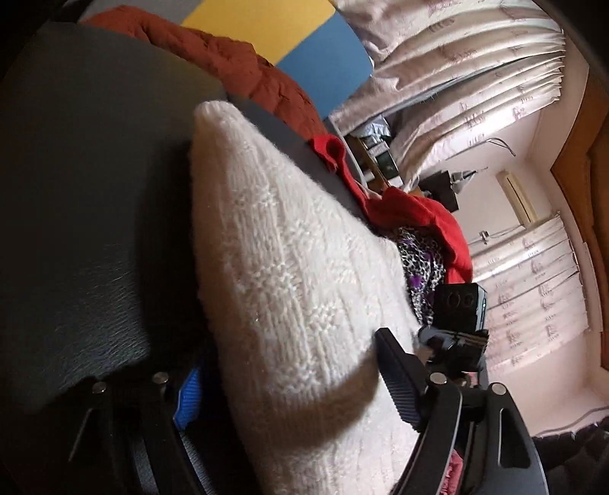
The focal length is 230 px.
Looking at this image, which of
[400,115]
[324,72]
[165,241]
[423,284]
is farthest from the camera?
[400,115]

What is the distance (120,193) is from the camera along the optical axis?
0.347 ft

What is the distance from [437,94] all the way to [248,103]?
1486 mm

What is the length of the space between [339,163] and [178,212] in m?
0.410

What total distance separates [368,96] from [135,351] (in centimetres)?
131.0

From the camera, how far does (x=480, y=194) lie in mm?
2240

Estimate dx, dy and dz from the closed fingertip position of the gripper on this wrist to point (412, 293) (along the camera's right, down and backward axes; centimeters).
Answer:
(23.4, 2.8, -31.9)

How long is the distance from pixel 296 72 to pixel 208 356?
0.951m

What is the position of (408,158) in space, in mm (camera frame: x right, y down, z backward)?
(739, -722, -1365)

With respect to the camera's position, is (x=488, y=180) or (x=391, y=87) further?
(x=488, y=180)

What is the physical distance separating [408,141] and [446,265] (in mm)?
1186

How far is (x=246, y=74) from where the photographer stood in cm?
37.5

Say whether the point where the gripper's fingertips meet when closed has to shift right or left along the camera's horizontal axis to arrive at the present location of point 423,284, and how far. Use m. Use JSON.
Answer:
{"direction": "right", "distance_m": 0.272}

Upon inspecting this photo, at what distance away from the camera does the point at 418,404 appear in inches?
2.64

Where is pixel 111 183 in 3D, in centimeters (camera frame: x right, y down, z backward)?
(-11.6, -4.9, -10.1)

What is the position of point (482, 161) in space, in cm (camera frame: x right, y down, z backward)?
(207.9, -117.3, -188.6)

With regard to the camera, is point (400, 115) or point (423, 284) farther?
point (400, 115)

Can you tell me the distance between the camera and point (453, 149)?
1351 mm

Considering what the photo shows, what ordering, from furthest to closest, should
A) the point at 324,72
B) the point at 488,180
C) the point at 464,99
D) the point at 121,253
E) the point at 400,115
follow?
the point at 488,180
the point at 400,115
the point at 464,99
the point at 324,72
the point at 121,253

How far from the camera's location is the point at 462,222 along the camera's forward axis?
2501 millimetres

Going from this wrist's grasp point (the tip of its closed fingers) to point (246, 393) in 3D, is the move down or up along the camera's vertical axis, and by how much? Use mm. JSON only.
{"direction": "down", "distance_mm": 22}

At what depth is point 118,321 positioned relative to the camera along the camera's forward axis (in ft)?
0.281

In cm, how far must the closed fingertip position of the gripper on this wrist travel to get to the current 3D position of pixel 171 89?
26.0

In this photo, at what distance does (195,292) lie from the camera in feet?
0.423

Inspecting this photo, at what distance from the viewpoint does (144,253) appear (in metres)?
0.110

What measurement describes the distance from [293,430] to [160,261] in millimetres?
112

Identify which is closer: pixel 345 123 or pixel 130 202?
pixel 130 202
